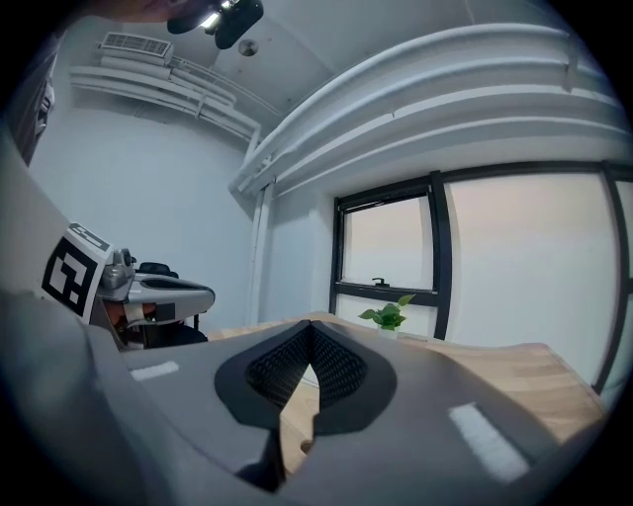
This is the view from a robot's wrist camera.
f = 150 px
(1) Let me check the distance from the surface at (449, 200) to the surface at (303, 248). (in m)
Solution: 1.179 metres
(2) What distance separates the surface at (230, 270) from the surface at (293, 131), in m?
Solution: 1.459 metres
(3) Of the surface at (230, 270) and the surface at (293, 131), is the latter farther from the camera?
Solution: No
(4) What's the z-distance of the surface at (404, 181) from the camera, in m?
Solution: 0.975 metres
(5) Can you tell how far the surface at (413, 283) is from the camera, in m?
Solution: 0.931 metres
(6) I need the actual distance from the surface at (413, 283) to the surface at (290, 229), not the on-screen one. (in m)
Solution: 1.169 metres
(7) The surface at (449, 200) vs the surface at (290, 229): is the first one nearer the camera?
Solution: Yes
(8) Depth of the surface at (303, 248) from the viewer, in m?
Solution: 1.304 metres
